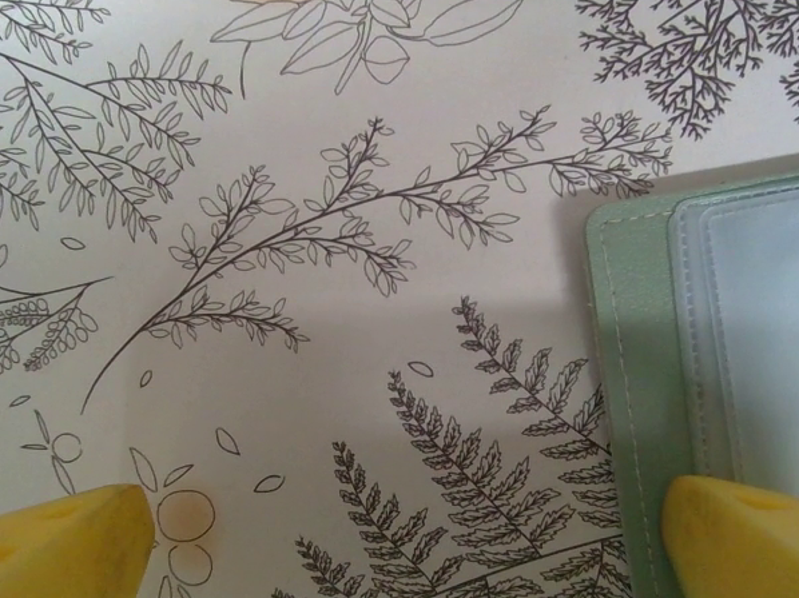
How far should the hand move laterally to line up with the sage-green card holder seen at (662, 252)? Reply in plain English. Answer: Lining my fingers up with the sage-green card holder seen at (662, 252) takes a sideways move of 4.7 centimeters to the right.
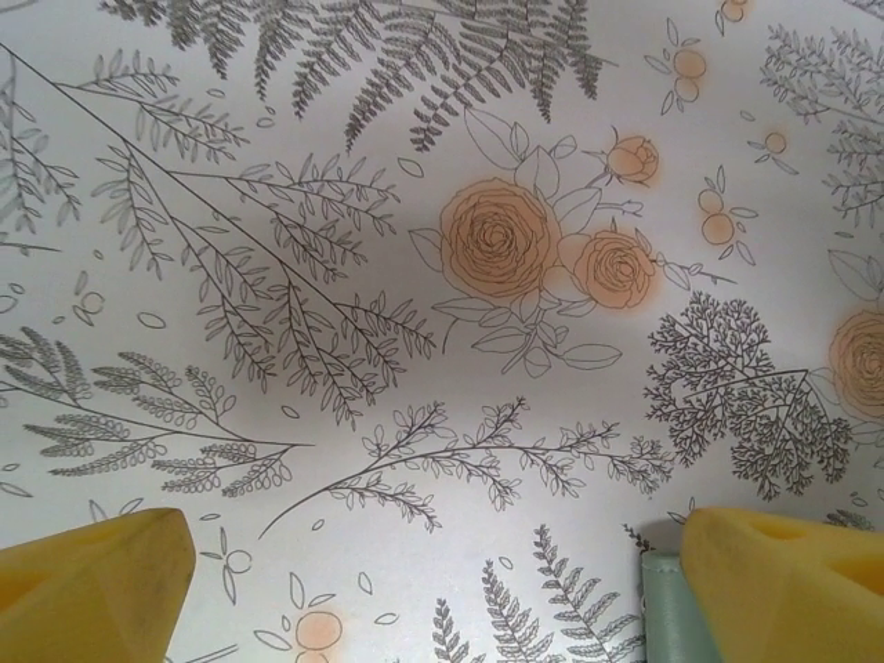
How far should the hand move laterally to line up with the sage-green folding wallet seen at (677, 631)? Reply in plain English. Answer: Lining my fingers up with the sage-green folding wallet seen at (677, 631) takes a sideways move of 6.8 centimeters to the right.
